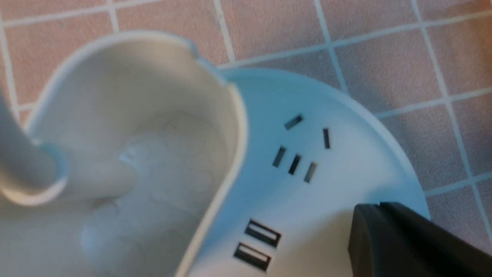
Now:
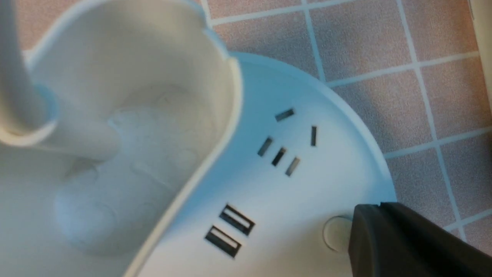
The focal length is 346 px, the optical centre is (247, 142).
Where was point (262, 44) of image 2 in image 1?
hidden
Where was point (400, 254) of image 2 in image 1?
on the gripper
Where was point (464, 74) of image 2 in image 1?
out of view
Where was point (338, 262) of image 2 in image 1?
out of view
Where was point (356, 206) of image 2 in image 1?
on the gripper
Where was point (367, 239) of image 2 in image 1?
on the gripper
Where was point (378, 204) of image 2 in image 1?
on the gripper
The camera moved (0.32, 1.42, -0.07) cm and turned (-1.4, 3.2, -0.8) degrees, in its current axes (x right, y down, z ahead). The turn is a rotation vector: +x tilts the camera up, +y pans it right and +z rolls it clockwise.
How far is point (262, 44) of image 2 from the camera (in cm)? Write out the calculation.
In image 1: hidden, so can't triangulate
Depth by eye ~ 14.8 cm
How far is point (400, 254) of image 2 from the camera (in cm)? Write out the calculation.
In image 1: it moves with the camera, so can't triangulate
Depth by eye ~ 8.9 cm
